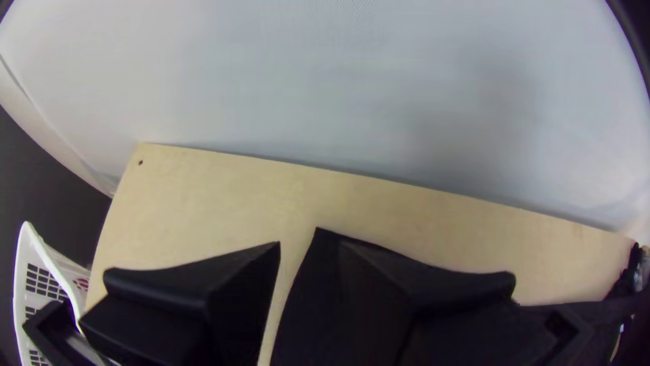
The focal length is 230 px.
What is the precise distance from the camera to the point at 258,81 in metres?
0.151

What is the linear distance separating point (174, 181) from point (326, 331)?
195 millimetres

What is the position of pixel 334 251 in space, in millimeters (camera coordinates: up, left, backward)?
(-48, -20, -171)

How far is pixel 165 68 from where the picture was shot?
143 millimetres

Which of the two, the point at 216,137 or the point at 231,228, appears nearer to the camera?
the point at 231,228

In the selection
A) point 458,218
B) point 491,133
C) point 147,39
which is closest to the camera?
point 147,39

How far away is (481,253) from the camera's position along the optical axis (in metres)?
0.157

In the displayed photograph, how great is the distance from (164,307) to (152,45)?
18.0 centimetres

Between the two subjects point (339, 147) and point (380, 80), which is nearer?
point (380, 80)

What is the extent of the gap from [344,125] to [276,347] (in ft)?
0.582

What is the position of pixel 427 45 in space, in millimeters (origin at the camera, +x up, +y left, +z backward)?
(80, -67, -101)

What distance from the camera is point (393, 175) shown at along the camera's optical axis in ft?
0.693

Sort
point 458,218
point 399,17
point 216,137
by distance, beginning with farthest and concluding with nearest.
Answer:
1. point 216,137
2. point 458,218
3. point 399,17

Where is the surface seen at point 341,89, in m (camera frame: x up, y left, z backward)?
(0.065, -0.022, -0.146)

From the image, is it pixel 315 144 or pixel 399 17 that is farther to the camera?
pixel 315 144

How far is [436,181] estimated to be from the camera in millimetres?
205

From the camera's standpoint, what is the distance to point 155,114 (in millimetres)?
197

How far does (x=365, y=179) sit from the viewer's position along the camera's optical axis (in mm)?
194

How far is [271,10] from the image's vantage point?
0.101 metres

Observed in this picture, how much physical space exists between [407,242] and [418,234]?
0.012 meters

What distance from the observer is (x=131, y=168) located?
0.726 feet

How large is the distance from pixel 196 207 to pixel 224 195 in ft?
0.096

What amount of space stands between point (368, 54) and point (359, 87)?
2.6cm
